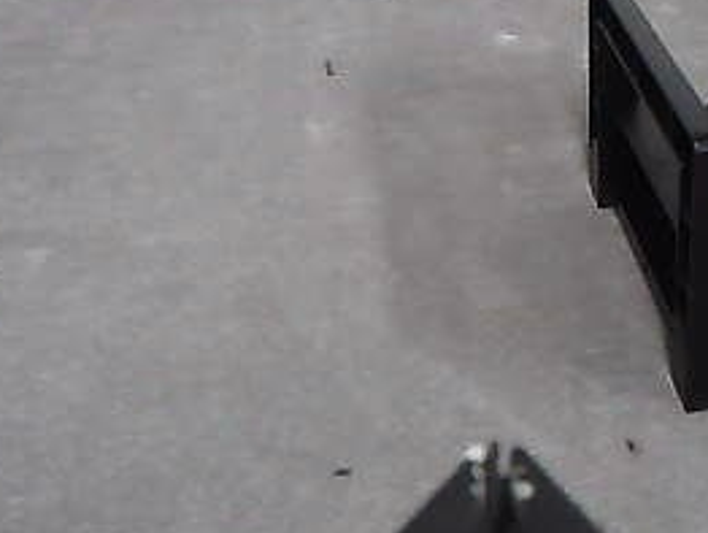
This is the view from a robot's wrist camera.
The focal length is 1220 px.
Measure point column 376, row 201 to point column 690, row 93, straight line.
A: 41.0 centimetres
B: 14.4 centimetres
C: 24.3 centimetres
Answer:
B: 14.4 centimetres
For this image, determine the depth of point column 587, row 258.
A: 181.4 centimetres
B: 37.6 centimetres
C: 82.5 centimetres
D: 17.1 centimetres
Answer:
B: 37.6 centimetres
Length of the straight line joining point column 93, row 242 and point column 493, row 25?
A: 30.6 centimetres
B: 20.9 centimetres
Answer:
B: 20.9 centimetres
